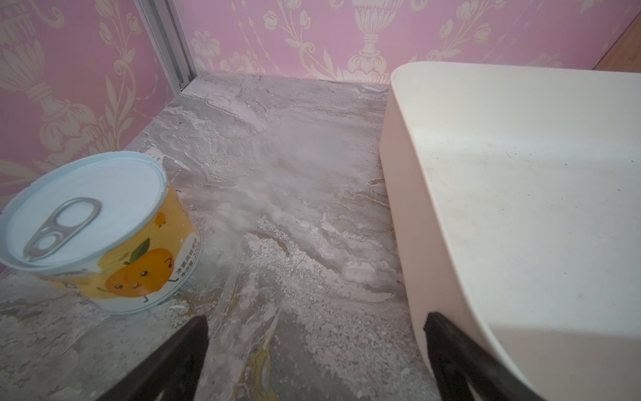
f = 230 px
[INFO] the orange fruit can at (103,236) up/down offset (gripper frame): 0.023 meters up.
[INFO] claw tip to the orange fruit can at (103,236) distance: 0.110 meters.
